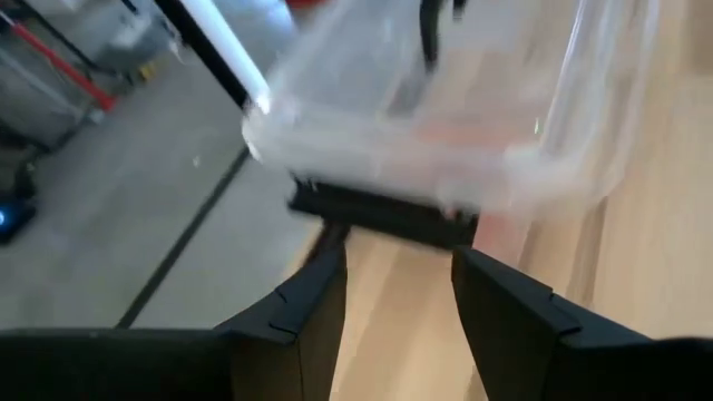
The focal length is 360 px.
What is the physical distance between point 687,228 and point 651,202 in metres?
0.029

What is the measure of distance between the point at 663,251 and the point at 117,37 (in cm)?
347.4

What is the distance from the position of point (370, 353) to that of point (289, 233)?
1.082m

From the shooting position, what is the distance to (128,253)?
1.584 m

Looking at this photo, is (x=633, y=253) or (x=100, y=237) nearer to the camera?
(x=633, y=253)

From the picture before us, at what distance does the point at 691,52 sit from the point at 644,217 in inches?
7.28

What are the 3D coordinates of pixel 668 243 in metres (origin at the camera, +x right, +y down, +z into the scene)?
(0.220, 0.028, 0.254)

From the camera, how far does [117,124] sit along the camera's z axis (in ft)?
7.541

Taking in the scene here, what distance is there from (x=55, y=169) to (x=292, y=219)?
192.0 centimetres

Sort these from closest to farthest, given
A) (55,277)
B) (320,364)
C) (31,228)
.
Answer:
(320,364), (55,277), (31,228)

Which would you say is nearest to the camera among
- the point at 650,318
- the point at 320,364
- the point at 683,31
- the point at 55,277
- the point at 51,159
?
the point at 320,364

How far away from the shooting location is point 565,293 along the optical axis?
10.19 inches

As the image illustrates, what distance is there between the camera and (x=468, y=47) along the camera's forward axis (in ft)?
1.431

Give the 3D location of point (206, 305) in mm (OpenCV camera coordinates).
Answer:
(-547, 364, 1281)

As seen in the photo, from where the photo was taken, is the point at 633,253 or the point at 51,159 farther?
the point at 51,159

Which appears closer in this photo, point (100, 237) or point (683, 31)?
point (683, 31)

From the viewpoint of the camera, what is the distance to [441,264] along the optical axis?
0.992 ft

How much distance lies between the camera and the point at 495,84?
392 mm

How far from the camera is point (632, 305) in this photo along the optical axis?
0.241 m

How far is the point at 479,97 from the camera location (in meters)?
0.389

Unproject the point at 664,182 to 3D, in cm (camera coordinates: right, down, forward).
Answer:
(23.7, -1.7, 27.7)

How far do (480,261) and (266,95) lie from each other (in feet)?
0.696

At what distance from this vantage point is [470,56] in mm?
427
